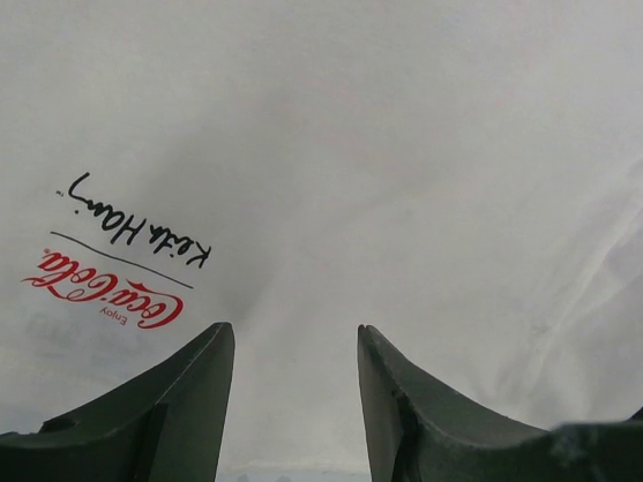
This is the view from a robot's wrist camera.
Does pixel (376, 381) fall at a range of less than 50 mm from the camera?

Nope.

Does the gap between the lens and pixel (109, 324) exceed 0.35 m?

Nope.

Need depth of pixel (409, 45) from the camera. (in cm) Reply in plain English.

Measured from the camera, pixel (409, 45) is 19.1 cm away.

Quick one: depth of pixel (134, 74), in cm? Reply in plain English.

In this image, the depth of pixel (134, 74) is roughly 17.2 cm.

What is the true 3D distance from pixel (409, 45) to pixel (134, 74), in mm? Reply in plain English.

The vector from pixel (409, 45) to pixel (134, 74) has a length of 111 mm.

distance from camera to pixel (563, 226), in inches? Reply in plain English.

The z-distance from the camera to pixel (563, 226) is 9.2 in.

